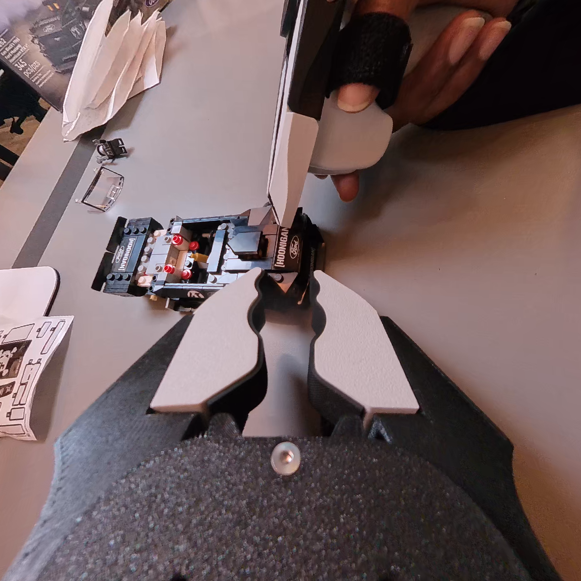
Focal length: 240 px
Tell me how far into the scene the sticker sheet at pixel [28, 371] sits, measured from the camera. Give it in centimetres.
20.3 centimetres.
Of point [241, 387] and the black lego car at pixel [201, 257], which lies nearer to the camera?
Point [241, 387].
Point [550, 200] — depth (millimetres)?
138 millimetres.
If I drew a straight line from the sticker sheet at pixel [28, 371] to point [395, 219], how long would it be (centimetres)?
31.2 centimetres.
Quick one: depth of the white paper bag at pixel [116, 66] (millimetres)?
319 millimetres.
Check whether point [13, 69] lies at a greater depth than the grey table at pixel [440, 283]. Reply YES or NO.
YES.
